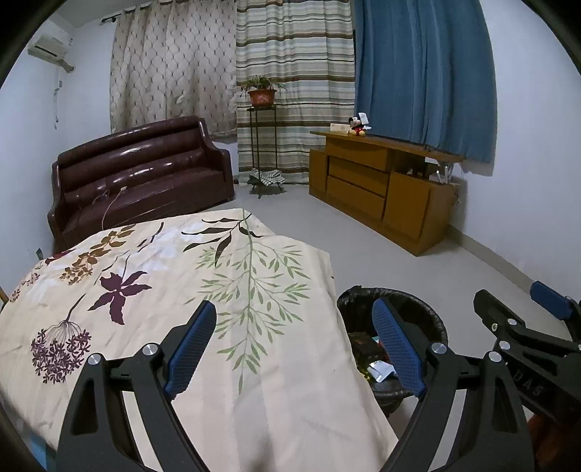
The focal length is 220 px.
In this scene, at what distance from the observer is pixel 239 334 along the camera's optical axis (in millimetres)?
238

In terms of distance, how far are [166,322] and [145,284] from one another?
0.100 meters

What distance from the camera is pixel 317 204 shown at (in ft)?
6.854

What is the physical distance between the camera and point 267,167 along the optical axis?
241.9cm

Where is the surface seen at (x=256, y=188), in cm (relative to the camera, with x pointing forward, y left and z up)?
(254.7, 44.1, 65.5)

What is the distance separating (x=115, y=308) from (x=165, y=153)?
7.764 ft

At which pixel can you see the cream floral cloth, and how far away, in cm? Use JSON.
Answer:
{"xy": [145, 276], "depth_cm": 31.3}

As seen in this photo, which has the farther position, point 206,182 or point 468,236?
point 206,182

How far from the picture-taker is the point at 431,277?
1165 millimetres

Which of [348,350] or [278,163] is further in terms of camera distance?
[278,163]

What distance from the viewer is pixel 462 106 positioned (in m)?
1.045

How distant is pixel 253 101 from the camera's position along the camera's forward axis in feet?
6.122

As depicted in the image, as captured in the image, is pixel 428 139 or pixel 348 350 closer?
pixel 348 350

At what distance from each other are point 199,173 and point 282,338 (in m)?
2.166

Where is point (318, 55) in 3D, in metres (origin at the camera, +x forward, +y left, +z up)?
(1.754, -0.261, 2.039)

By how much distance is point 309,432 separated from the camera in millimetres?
141

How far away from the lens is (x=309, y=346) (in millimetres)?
222

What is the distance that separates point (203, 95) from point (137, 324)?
275.9 cm
